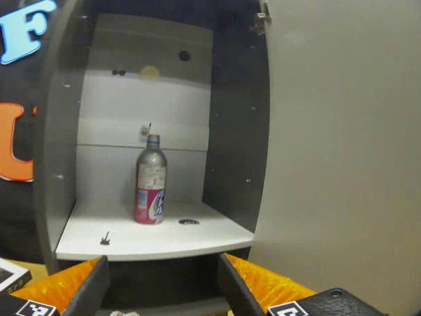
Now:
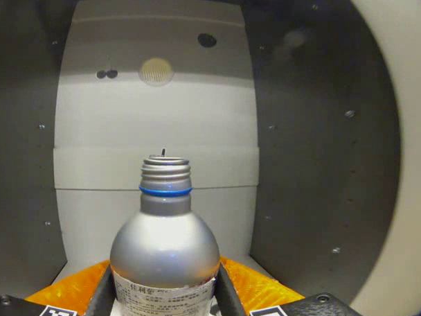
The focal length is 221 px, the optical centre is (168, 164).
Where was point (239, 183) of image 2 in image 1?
[196, 148]
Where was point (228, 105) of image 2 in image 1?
[193, 100]
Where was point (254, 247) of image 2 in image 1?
[205, 188]
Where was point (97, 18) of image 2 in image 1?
[113, 29]
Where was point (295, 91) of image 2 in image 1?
[232, 95]
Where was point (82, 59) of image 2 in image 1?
[102, 59]
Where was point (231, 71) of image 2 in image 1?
[197, 77]
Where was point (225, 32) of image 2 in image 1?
[198, 51]
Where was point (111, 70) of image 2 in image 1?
[121, 70]
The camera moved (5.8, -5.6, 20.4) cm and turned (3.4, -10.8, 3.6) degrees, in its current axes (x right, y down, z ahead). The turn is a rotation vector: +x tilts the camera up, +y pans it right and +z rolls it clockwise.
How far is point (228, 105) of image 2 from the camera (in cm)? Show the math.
Match in image 1: (193, 100)
Lens distortion: too large to triangulate
Depth by eye ≈ 34.8 cm
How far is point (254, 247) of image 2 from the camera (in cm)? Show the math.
Match in image 1: (205, 188)
Lens distortion: too large to triangulate
Depth by eye ≈ 33.6 cm
